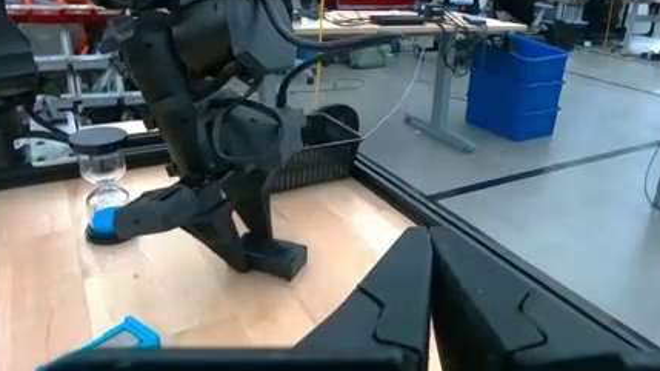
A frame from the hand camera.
Where along the depth axis is pixel [283, 247], counting from the camera? Round it. Write numbers in words. forty-four centimetres
Taking depth into account, what's the distance between pixel [326, 26] and pixel [283, 247]? Round it. Write numbers in words. one hundred ninety-nine centimetres
What is the depth value of the block at [277, 259]? Round it. Write numbers in words. forty-three centimetres
How far into the scene is pixel [543, 177], counting from the camera? Round it. Write numbers in words. two hundred sixty-nine centimetres
